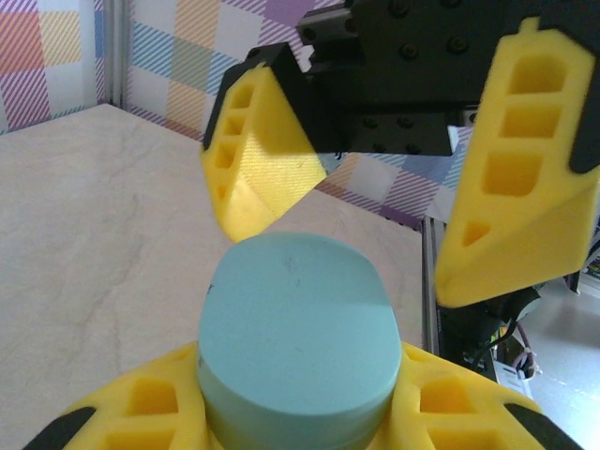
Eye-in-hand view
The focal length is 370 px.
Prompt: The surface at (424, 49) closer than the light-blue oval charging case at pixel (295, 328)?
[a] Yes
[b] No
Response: b

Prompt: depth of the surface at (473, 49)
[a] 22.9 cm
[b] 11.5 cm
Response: b

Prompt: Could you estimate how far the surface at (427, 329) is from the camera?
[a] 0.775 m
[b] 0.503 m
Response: b

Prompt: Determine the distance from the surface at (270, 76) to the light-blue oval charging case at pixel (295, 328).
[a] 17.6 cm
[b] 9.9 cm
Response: b

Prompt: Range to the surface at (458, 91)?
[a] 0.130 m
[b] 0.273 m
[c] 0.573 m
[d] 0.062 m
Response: a

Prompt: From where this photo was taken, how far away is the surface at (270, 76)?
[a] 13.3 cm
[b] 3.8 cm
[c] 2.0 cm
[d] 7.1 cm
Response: a

